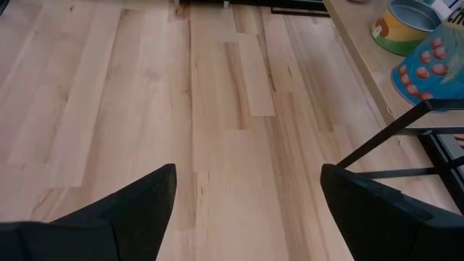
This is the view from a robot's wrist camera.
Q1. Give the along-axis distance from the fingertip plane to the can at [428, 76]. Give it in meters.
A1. 0.121 m

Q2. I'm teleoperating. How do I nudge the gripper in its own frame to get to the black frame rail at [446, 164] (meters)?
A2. right by 0.325 m, down by 0.116 m, forward by 0.225 m

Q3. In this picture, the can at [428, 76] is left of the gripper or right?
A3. right

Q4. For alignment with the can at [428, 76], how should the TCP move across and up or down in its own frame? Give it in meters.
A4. right by 0.170 m, up by 0.029 m

